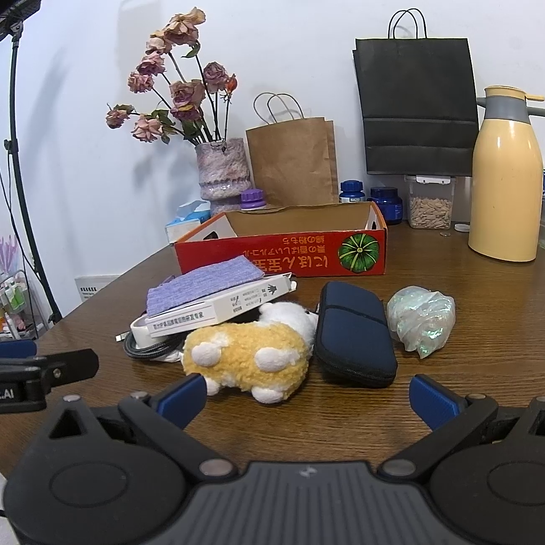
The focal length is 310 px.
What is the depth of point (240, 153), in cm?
68.4
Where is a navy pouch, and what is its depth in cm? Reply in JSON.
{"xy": [352, 331], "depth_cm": 26.2}
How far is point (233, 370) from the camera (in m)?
0.227
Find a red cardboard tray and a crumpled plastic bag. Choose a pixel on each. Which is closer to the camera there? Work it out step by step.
Red cardboard tray: pixel (283, 252), depth ≈ 44.4 cm
Crumpled plastic bag: pixel (421, 321), depth ≈ 25.3 cm
Comparison: 25.3 < 44.4
Answer: crumpled plastic bag
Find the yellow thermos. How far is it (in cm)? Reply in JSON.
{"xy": [507, 176], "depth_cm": 40.4}
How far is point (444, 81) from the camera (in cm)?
48.2
